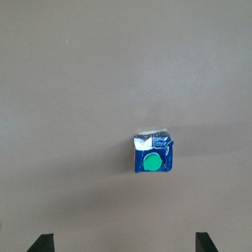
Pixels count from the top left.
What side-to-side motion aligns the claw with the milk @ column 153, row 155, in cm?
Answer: Right 3.5cm.
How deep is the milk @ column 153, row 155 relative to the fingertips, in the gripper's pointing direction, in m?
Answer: ~0.269m.
